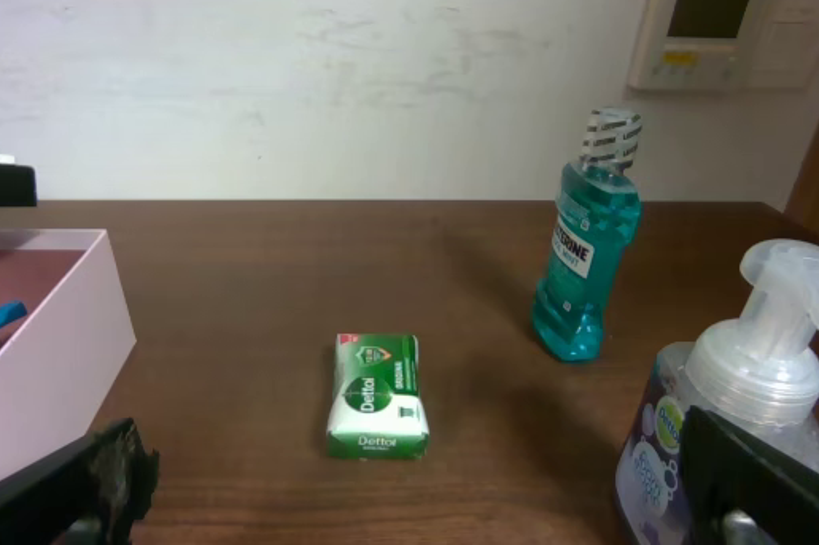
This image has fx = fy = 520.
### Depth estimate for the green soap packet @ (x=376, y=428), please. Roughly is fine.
approximately 29 centimeters

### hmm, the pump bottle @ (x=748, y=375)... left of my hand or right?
right

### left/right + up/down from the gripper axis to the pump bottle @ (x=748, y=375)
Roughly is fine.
13 centimeters right, 5 centimeters down

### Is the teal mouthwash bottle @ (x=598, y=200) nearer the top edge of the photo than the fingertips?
yes

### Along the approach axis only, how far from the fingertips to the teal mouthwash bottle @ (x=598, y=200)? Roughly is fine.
approximately 24 centimeters

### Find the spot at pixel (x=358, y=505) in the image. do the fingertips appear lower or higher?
higher

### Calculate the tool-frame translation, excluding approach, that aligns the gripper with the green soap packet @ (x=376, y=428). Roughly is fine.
1 centimeter left, 13 centimeters down

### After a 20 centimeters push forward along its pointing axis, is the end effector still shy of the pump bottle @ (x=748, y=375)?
no

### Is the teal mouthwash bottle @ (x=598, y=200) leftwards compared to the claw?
no

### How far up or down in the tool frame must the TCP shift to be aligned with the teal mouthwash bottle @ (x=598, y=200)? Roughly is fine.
3 centimeters down

